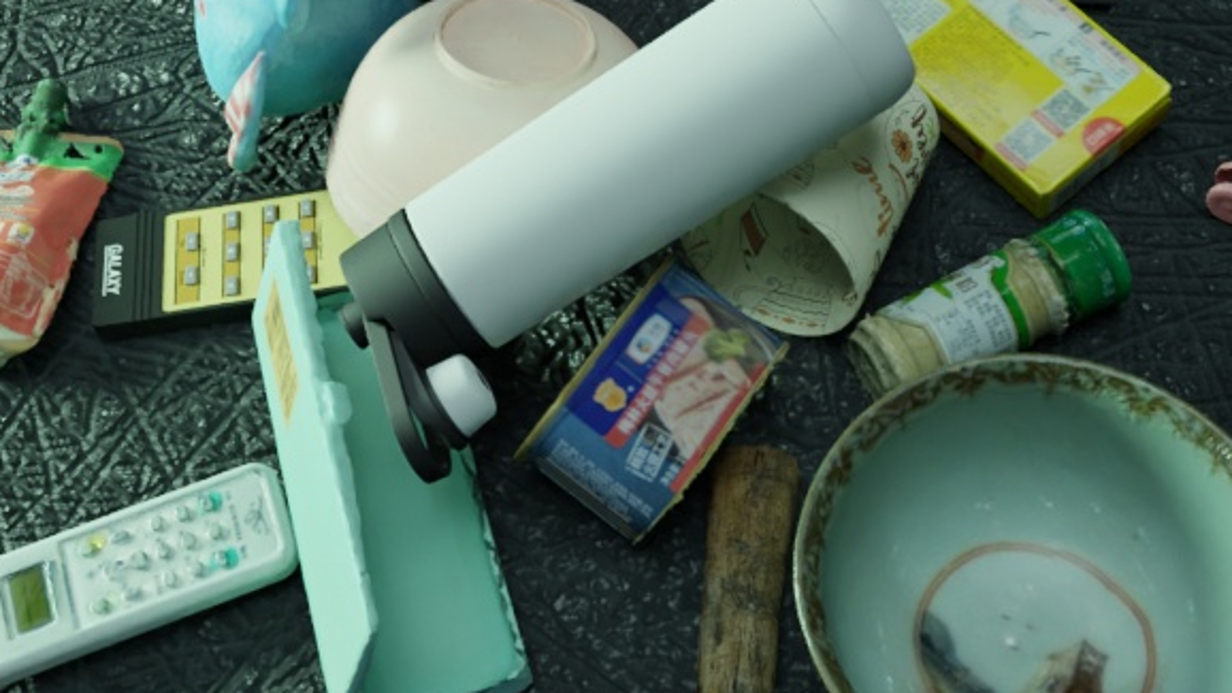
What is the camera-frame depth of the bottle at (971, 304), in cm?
76.6
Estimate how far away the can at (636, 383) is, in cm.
74.8
